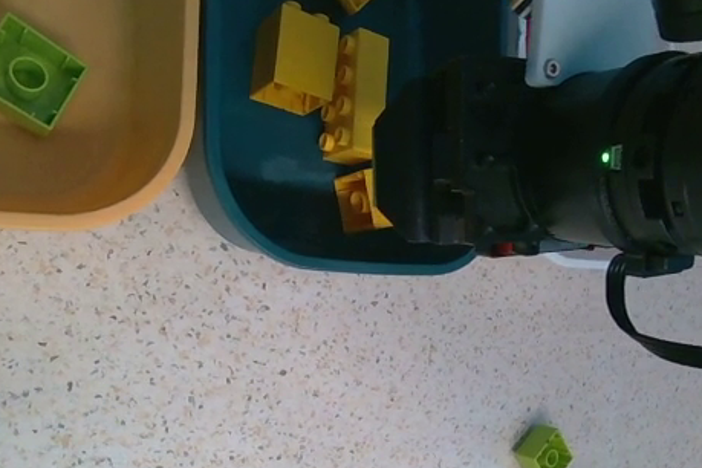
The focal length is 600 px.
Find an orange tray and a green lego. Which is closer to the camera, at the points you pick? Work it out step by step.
Orange tray: at (123, 13), depth: about 26.6 cm
Green lego: at (20, 74), depth: about 23.0 cm
Depths: 23.0 < 26.6
Closer to the camera: green lego
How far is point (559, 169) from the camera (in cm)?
18.3
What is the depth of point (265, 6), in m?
0.308
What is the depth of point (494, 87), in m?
0.192
